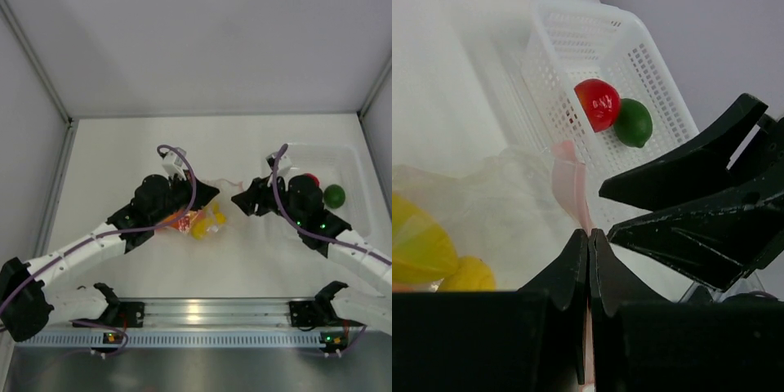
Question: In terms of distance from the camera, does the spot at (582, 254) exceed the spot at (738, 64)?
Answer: No

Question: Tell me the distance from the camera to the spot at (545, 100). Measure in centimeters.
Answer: 43.1 cm

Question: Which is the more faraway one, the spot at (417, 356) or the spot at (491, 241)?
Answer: The spot at (491, 241)

